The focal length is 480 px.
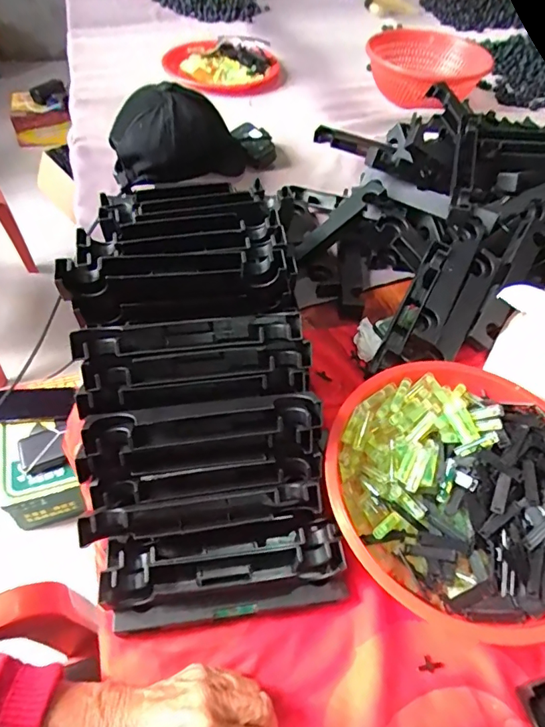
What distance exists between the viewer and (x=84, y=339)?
1.326 feet

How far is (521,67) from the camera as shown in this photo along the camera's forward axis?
123.6 cm

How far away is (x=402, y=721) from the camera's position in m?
0.369

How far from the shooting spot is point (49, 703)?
339 millimetres

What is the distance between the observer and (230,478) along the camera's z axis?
1.401 ft

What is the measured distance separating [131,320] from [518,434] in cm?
37.8

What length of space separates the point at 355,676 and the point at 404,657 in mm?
44

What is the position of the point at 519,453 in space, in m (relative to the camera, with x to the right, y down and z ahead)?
(0.221, 0.081, 0.429)

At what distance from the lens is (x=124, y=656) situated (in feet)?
1.281

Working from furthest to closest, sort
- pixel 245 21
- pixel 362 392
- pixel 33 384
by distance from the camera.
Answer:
1. pixel 245 21
2. pixel 33 384
3. pixel 362 392

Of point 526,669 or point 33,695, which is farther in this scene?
point 526,669

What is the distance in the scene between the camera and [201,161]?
0.773m

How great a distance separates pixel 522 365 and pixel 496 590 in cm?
27.4

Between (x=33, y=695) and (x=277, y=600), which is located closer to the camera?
(x=33, y=695)

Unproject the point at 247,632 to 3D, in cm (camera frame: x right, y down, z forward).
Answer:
(-2.1, 22.9, 40.7)

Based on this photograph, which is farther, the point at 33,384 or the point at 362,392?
the point at 33,384

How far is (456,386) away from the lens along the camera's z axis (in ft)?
1.642

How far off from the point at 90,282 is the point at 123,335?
57 millimetres

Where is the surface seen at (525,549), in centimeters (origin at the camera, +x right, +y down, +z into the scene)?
(21.3, 15.7, 40.3)

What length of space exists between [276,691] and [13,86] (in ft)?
9.074

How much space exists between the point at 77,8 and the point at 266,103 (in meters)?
0.765

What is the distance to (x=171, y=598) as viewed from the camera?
39.3cm

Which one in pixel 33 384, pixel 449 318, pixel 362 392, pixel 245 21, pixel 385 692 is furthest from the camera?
pixel 245 21
